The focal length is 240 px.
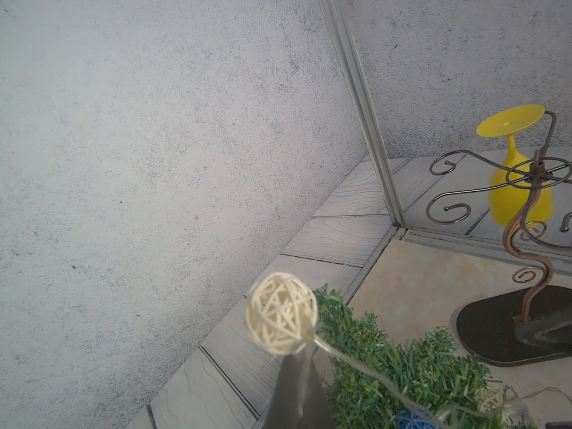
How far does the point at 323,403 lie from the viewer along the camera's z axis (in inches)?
2.60

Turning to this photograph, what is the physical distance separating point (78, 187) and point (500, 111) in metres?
0.726

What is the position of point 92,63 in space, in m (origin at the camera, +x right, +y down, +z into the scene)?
(-0.259, -0.188, 0.338)

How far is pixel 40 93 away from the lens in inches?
12.27

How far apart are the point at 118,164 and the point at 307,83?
1.340ft

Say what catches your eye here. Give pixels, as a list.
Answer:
- string light [281, 313]

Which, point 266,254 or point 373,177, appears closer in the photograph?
point 266,254

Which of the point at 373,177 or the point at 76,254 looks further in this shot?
the point at 373,177

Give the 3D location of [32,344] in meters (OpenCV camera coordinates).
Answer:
(-0.339, 0.163, 0.319)

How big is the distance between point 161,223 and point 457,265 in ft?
2.179

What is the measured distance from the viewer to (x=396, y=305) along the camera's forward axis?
579 mm

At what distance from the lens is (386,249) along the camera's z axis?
718 millimetres

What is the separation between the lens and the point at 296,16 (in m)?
0.516

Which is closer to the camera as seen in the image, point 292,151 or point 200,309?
point 200,309

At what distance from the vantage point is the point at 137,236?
38.9 centimetres

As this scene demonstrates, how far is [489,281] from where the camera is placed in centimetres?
51.5

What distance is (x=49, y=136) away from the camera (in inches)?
12.52

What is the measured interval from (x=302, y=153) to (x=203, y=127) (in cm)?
23.1
